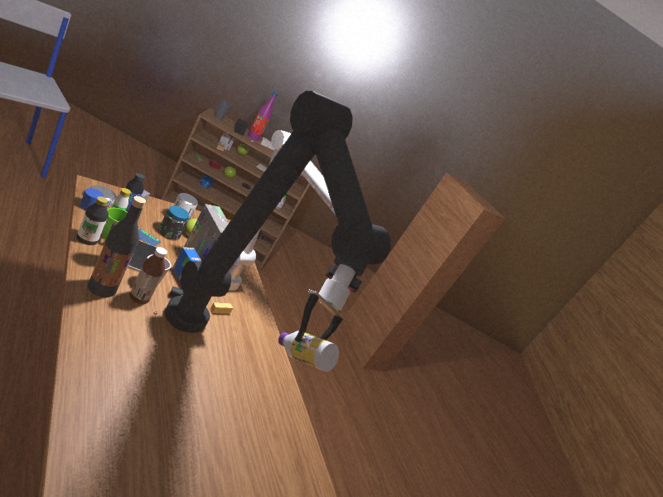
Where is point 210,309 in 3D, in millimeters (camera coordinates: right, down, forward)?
(-373, 189, 1551)

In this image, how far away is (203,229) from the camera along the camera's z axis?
162.5 centimetres

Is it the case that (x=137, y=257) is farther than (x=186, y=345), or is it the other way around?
(x=137, y=257)

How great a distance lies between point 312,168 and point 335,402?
5.108 ft

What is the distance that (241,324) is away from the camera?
1572 mm

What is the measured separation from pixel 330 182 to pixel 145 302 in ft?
2.208

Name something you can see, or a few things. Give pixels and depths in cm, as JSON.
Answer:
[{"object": "bottle", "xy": [117, 253], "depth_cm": 129.2}, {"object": "cylinder", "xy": [89, 197], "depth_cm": 160.7}, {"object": "block", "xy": [221, 308], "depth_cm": 154.8}]

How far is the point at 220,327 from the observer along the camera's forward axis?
1.506 m

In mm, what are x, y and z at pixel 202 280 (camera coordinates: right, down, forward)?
(-345, 85, 1340)

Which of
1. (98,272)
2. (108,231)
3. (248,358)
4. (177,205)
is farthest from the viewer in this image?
(177,205)

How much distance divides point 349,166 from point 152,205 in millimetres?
1032

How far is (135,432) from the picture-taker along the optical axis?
3.545 ft

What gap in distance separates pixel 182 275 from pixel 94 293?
0.762 feet

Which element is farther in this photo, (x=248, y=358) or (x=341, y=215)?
(x=248, y=358)

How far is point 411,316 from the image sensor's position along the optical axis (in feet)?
9.486

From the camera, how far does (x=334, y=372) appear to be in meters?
2.855

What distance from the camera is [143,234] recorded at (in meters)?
1.692

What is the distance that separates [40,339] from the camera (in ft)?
6.629
